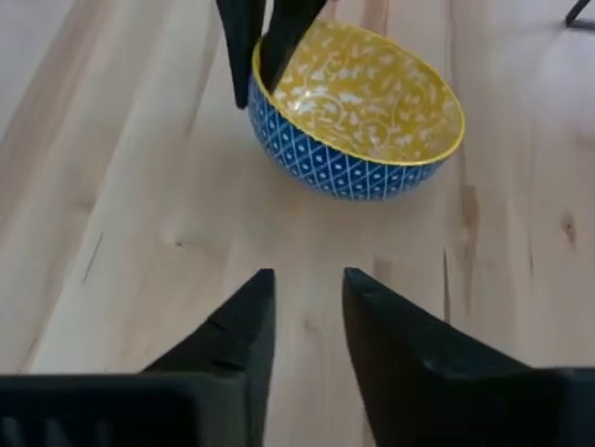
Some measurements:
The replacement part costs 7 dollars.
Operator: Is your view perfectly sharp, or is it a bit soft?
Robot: It's a bit soft, with fine details slightly blurred.
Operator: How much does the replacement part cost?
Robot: The replacement part costs 7 dollars.
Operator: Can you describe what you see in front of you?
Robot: A bowl with a yellow floral inside and a blue-and-white patterned outside is tilted at the top of the view, gripped at its rim by two dark fingers. Below it is a pale wooden surface with visible grain and knots. My own dark gripper fingers are open at the bottom of the view.
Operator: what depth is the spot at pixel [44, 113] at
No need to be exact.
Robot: 27 centimetres
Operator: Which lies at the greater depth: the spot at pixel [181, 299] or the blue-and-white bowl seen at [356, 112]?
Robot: The blue-and-white bowl seen at [356, 112]
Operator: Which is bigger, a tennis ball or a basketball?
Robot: A basketball is bigger than a tennis ball.
